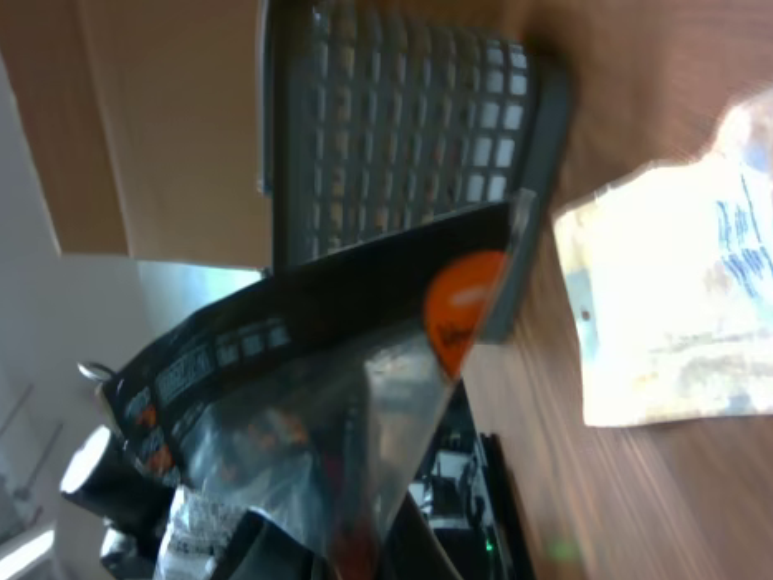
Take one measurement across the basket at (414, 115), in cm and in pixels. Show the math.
Real size ≈ 28.5 cm
Opposite edges: (261, 134), (566, 129)
Size in pixels = √((566 - 261)² + (134 - 129)²) = 305 px
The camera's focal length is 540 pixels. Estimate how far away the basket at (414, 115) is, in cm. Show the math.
Depth = focal length · real size / size in pixels = 540 · 28.5 / 305 = 50.5 cm
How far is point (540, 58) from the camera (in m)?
0.498
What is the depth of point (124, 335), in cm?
283.7
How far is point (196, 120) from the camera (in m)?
0.867
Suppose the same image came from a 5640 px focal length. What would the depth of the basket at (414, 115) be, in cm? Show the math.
Depth = focal length · real size / size in pixels = 5640 · 28.5 / 305 = 527.0 cm
